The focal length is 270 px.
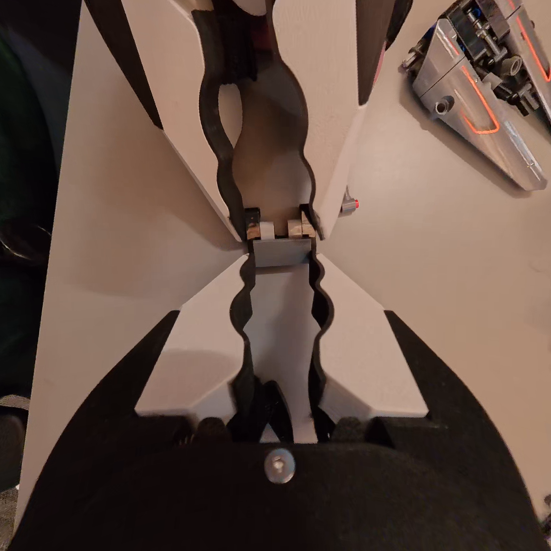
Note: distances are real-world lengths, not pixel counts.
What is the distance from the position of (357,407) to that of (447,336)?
0.13 meters

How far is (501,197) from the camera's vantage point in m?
0.16

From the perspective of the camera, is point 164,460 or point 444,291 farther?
point 444,291

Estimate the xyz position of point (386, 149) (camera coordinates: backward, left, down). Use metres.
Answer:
(-0.160, -0.067, -0.075)

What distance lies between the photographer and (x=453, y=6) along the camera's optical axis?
0.14 m

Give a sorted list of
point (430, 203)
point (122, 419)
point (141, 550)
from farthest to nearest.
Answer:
point (430, 203) → point (122, 419) → point (141, 550)

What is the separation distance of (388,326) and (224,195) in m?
0.09

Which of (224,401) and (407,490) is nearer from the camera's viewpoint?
(407,490)

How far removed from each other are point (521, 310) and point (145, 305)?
0.23 metres

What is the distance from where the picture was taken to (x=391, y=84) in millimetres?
159

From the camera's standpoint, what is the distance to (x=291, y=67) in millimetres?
90

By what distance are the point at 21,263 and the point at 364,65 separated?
0.687 ft

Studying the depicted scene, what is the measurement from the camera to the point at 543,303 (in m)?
0.16

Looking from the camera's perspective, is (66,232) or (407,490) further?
(66,232)

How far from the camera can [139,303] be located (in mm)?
168

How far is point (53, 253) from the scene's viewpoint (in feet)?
0.55

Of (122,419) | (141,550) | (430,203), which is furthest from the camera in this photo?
(430,203)

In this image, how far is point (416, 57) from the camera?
154 millimetres

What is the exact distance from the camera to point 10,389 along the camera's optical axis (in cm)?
24.9

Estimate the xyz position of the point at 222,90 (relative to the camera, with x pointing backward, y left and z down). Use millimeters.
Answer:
(-129, 25, -87)

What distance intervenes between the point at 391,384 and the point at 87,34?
0.794ft

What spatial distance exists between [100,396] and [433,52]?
205mm

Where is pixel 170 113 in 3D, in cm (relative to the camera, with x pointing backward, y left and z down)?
(-11.0, 4.2, -6.5)
